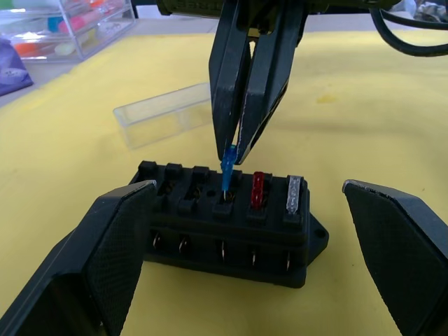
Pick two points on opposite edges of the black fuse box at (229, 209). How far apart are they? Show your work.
Real size ≈ 4.9 cm
Opposite edges: (222, 275), (234, 171)
Apparent size = sqrt((234 - 222)^2 + (275 - 171)^2) = 105 px
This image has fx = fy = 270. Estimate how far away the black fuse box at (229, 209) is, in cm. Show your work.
Distance from the camera = focal length * real size / apparent size = 270 * 4.9 / 105 = 12.6 cm
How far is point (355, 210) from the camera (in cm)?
9.2
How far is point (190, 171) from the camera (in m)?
0.14
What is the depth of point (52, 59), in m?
0.47
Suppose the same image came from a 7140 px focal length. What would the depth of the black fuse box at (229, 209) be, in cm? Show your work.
Distance from the camera = focal length * real size / apparent size = 7140 * 4.9 / 105 = 333.2 cm
